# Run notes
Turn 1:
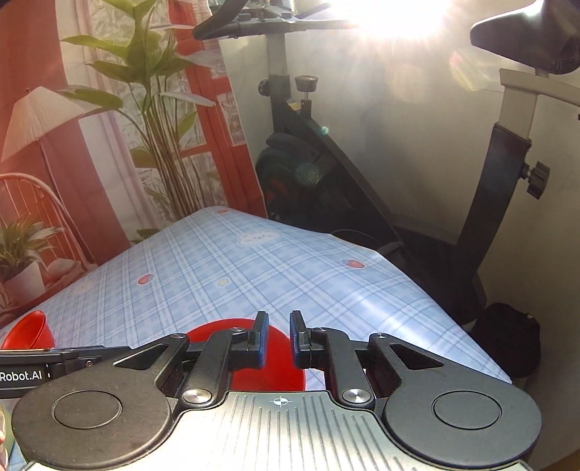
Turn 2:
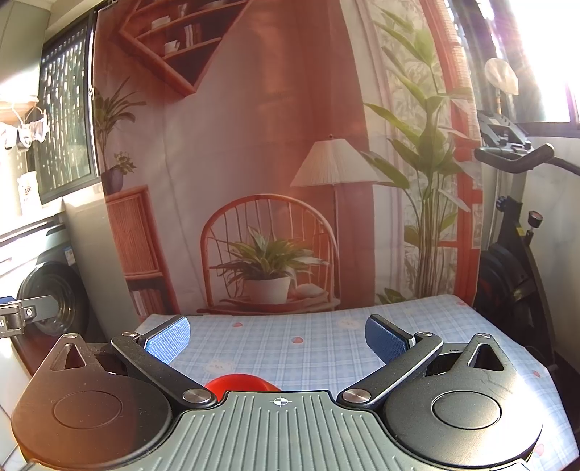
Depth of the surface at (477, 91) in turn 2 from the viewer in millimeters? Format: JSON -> {"estimate_mm": 639}
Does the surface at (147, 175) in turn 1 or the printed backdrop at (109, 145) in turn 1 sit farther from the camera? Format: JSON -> {"estimate": "surface at (147, 175) in turn 1"}
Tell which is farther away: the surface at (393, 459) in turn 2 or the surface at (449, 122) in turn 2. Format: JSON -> {"estimate": "surface at (449, 122) in turn 2"}
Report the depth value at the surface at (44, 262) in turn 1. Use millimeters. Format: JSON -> {"estimate_mm": 510}
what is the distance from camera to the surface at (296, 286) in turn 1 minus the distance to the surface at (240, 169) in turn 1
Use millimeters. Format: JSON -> {"estimate_mm": -417}
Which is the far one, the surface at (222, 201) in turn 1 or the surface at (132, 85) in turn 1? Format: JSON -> {"estimate": "surface at (222, 201) in turn 1"}
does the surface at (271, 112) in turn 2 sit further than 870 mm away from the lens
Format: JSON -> {"estimate": false}
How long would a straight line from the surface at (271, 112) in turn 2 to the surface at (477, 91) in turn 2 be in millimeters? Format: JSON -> {"estimate_mm": 755}
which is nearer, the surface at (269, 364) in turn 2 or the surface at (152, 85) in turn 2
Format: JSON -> {"estimate": "surface at (269, 364) in turn 2"}
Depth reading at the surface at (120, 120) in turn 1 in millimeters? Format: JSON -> {"estimate_mm": 511}
